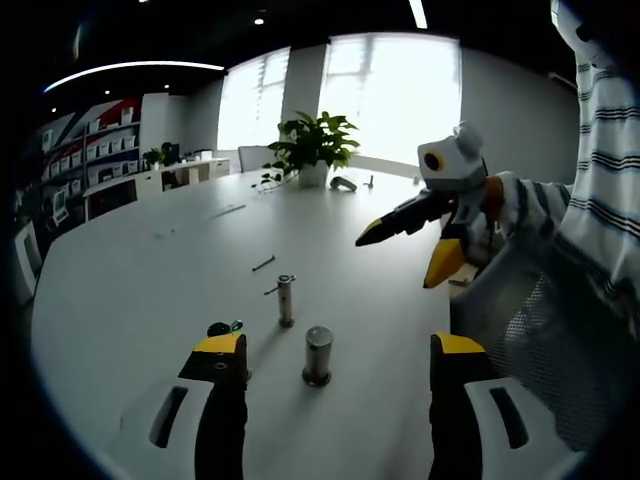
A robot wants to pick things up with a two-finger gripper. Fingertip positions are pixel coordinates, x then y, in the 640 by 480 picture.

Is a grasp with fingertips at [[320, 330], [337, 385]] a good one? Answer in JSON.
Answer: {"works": true}

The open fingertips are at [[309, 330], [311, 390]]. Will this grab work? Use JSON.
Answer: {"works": true}

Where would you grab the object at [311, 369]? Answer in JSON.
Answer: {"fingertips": [[297, 370], [337, 345]]}

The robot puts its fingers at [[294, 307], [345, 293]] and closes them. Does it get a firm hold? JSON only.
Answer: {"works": false, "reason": "finger_hits_object"}

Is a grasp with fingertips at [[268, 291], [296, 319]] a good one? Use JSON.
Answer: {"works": true}

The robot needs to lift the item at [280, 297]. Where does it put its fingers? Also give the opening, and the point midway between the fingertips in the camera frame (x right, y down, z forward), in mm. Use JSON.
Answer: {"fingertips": [[275, 296], [295, 308]], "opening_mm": 29, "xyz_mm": [-53, 60, 213]}

